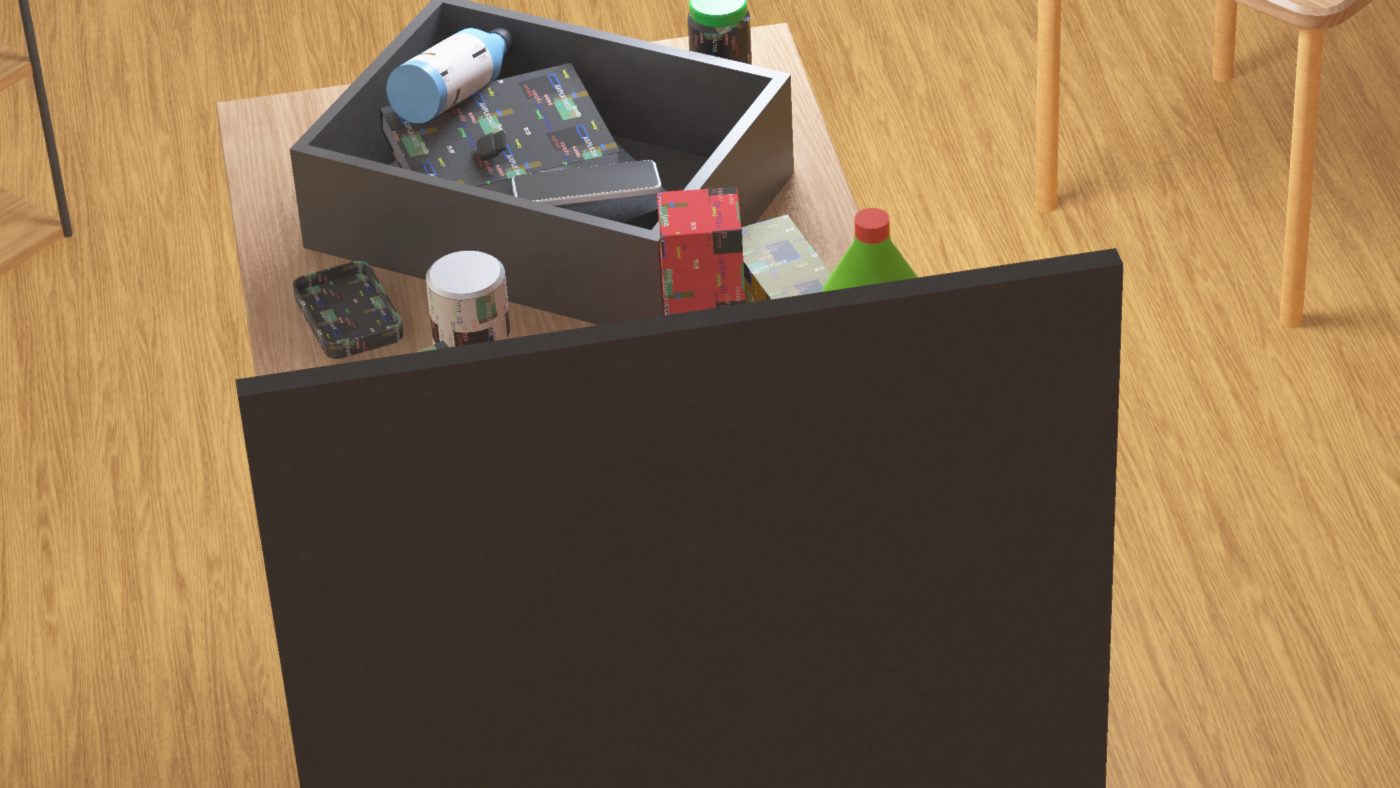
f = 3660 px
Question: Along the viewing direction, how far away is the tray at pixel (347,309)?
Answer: 3.56 m.

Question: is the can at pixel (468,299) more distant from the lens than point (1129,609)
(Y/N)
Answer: N.

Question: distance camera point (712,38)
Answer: 3.69 m.

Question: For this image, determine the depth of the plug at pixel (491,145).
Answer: 3.59 m.

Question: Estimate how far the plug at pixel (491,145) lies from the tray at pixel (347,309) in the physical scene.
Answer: 0.22 m.

